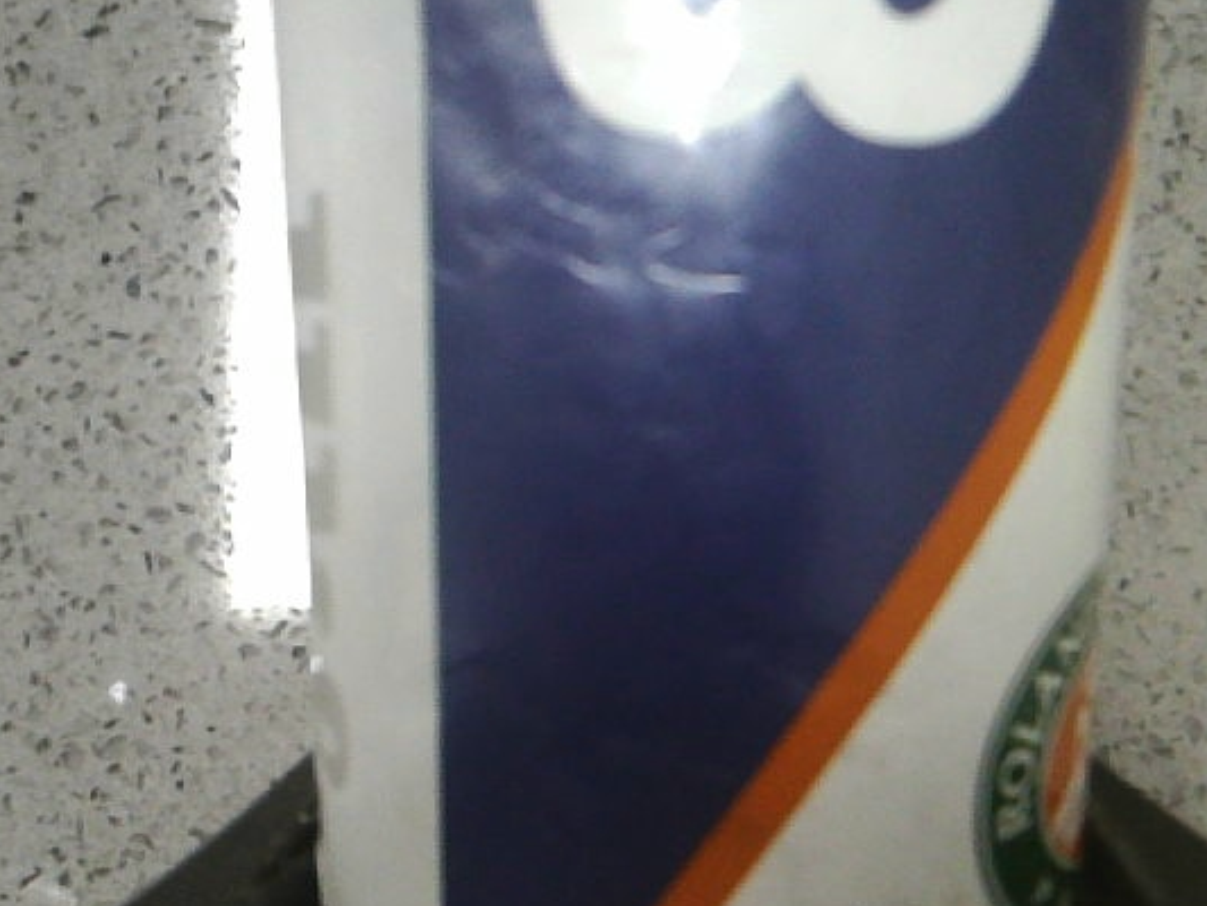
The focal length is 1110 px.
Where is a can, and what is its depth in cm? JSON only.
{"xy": [709, 306], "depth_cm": 7.4}
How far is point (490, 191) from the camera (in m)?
0.074
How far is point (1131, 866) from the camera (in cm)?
8.0
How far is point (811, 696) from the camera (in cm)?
7.9
